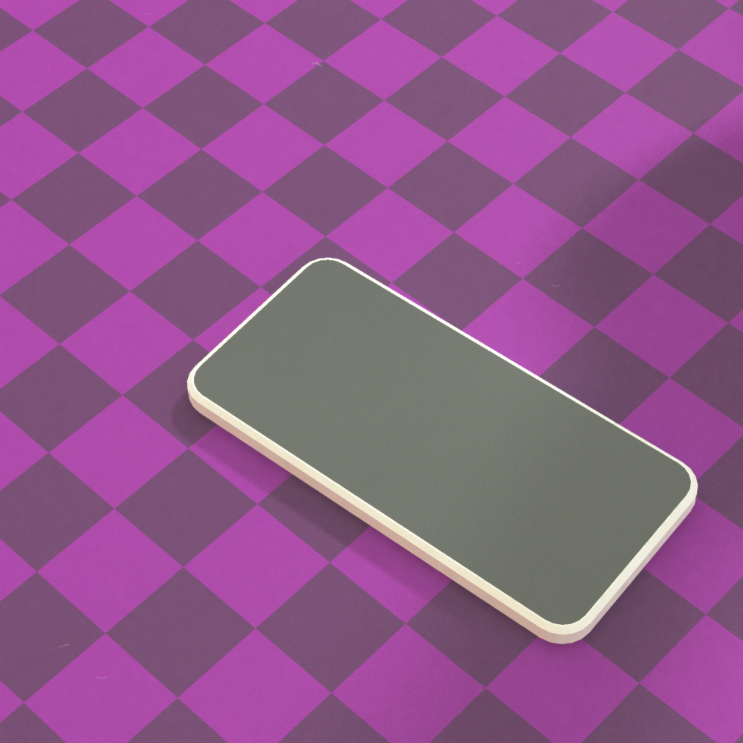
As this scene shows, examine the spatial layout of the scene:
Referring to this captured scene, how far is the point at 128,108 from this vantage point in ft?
2.11

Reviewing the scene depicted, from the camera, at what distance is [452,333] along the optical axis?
1.865 ft

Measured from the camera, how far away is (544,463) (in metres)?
0.54

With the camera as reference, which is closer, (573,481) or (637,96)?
(573,481)

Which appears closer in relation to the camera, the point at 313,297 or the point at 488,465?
the point at 488,465

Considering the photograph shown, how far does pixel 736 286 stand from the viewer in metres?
0.59

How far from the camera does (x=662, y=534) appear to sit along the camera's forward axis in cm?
52.4

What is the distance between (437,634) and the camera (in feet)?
1.69

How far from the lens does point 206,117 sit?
63.9cm

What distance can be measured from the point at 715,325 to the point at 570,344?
0.148ft

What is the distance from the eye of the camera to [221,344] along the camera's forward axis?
56.8 centimetres

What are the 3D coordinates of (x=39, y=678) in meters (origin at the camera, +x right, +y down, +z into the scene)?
(-0.089, 0.082, 0.508)

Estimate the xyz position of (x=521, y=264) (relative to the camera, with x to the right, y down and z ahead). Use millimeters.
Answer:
(47, -34, 596)

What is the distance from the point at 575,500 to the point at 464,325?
3.01 inches

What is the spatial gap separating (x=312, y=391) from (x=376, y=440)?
26mm

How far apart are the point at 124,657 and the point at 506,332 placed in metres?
0.15

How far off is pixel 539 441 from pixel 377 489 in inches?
1.92

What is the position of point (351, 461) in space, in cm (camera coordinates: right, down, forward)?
(-0.6, 2.6, 54.0)

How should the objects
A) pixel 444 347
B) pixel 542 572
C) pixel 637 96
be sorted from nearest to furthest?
1. pixel 542 572
2. pixel 444 347
3. pixel 637 96

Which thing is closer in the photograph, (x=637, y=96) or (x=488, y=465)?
(x=488, y=465)

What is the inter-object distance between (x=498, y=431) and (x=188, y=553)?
3.74 inches

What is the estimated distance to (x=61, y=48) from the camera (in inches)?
26.06

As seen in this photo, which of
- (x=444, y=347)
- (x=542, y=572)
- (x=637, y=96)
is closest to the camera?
(x=542, y=572)
